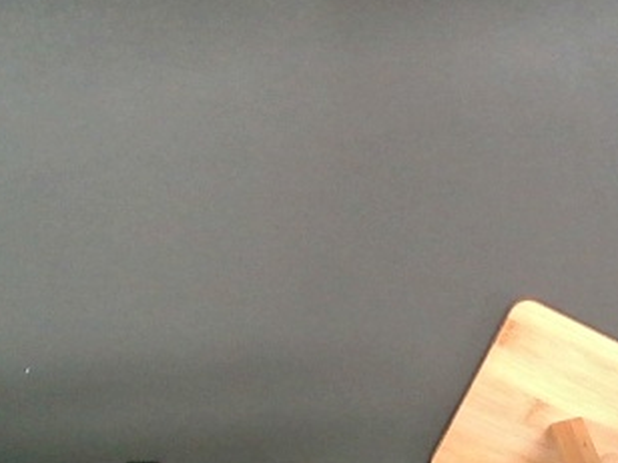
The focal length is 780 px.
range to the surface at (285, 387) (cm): 61.6
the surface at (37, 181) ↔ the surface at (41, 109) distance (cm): 5.5
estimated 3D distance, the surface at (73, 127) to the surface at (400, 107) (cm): 24.7
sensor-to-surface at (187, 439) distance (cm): 63.5
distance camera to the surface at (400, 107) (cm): 57.2
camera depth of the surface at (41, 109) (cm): 61.8
